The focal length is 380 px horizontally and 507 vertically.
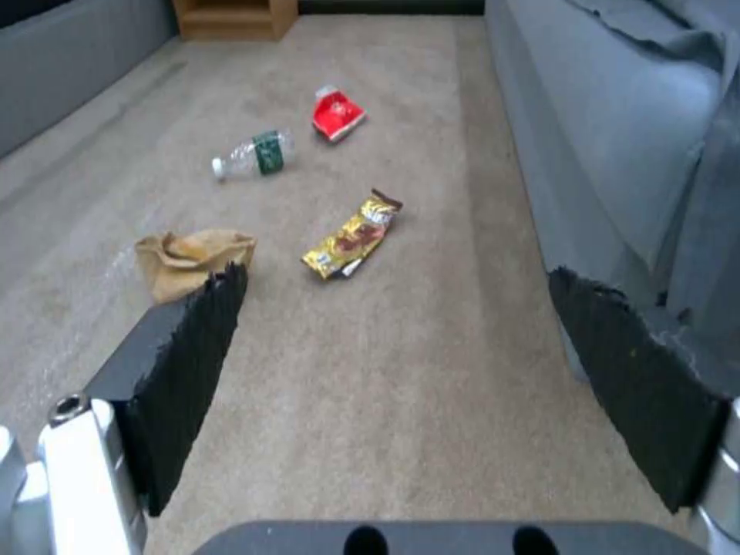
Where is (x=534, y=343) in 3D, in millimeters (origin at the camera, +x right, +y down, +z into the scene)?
(234, 68, 538)

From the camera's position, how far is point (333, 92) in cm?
96.0

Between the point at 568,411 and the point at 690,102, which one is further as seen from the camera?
the point at 568,411

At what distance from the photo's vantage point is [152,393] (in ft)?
0.234

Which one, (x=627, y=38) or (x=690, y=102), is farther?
(x=627, y=38)

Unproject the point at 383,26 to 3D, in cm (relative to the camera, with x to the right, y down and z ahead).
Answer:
(5.2, -78.0, 153.6)

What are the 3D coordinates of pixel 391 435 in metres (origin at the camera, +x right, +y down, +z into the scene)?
(0.025, 0.142, 0.461)

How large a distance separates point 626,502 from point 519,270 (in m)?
0.298

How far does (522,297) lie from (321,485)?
14.67 inches

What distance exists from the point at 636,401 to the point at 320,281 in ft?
1.840

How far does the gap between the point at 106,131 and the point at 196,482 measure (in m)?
0.916

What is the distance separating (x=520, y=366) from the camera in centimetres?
51.5

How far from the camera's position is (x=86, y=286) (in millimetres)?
640

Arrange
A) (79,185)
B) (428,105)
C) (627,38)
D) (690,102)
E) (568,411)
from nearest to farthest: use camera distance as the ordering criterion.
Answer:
(690,102), (627,38), (568,411), (79,185), (428,105)

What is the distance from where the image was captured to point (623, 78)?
362 millimetres

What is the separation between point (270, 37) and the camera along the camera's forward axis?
1.470 meters

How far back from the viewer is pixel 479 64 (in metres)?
1.236

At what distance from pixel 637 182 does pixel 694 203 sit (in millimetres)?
50

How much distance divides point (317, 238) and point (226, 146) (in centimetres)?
41.0

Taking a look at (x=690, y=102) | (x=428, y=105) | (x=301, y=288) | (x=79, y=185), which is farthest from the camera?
(x=428, y=105)

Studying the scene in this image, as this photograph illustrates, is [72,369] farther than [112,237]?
No

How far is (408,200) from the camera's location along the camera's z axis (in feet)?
2.513

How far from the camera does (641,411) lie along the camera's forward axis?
89 millimetres
